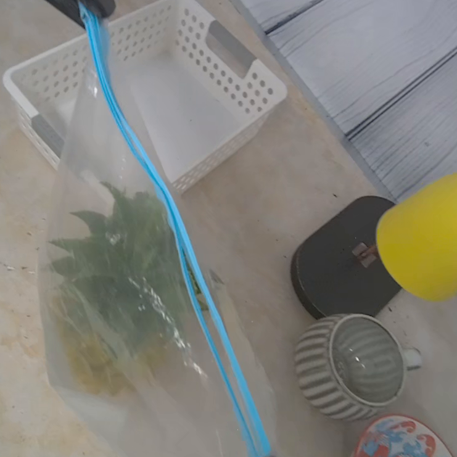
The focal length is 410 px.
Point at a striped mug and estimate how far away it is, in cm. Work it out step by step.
Pixel: (355, 364)
Edges: (318, 409), (380, 324)
Size in the image = sqrt((380 - 318)**2 + (409 - 324)**2) = 105 px
True size ~ 10.1 cm
Depth = focal length * true size / size in the image = 410 * 10.1 / 105 = 39.4 cm
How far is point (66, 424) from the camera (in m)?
0.388
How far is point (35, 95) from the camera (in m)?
0.486
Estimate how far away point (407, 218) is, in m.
0.314
